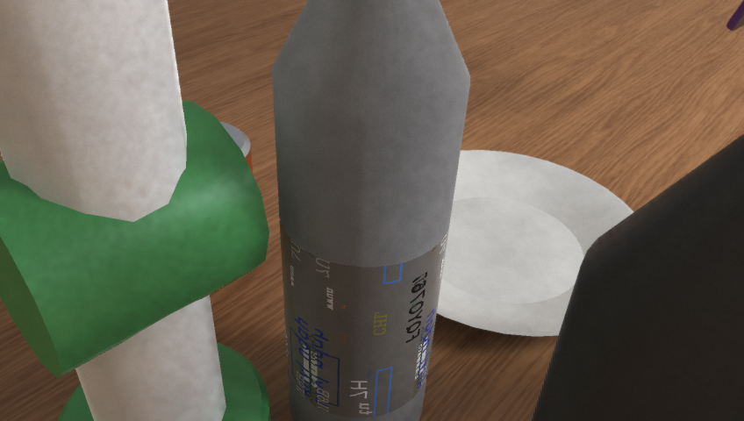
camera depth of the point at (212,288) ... 28.9 cm
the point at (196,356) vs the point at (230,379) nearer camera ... the point at (196,356)
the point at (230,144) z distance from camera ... 28.0 cm
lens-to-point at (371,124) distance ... 25.2 cm
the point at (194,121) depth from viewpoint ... 28.1 cm
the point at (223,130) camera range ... 28.2 cm
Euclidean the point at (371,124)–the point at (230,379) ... 21.1 cm
